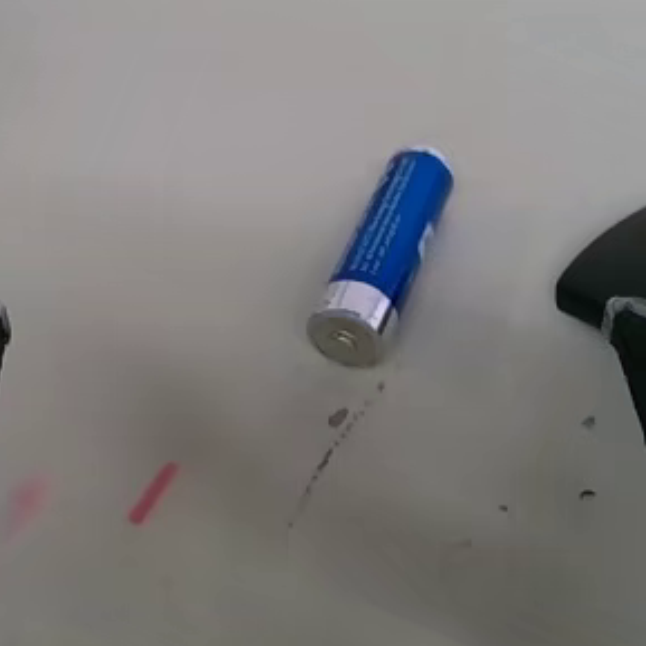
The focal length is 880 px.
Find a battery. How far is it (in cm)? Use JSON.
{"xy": [352, 325], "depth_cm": 14.8}
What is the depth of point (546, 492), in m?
0.13
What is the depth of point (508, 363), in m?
0.15
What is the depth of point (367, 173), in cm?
18.4
